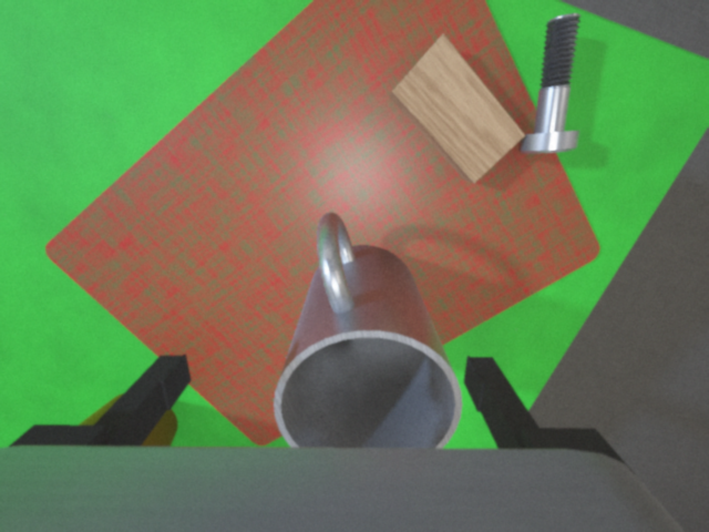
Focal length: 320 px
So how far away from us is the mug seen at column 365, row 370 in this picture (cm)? 21.8
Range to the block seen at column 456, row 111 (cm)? 17.9
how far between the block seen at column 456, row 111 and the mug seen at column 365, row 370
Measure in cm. 17.0
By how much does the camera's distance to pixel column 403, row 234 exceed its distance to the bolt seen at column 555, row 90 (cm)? 5.2
